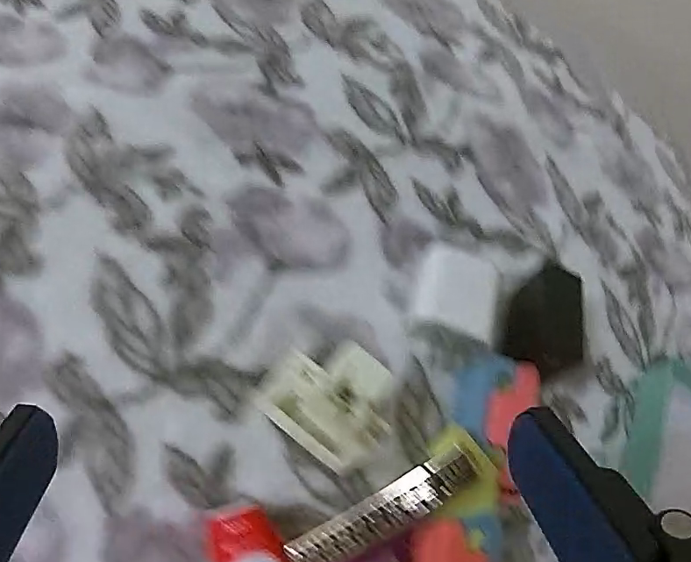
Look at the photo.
Give an estimate of the distance between the blanket at x=19, y=181 and the spot at pixel x=191, y=479. A rough figure will do. Write numbers in words.

six inches

Is the gold-patterned bar at less than 4 inches from the camera?

no

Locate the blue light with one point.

not in frame

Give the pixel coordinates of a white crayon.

not in the image

